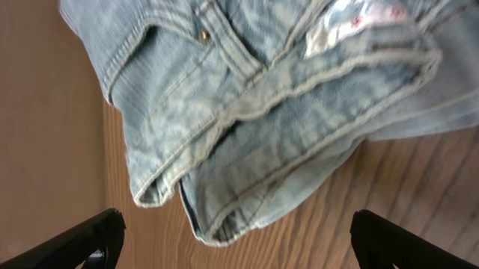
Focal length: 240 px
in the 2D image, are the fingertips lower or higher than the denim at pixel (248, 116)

Lower.

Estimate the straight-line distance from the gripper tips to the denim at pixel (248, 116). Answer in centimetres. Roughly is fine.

5 cm.

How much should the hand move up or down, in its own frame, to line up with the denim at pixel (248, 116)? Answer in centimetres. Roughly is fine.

Up: 3 cm.

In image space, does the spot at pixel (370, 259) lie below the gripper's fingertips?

Yes.

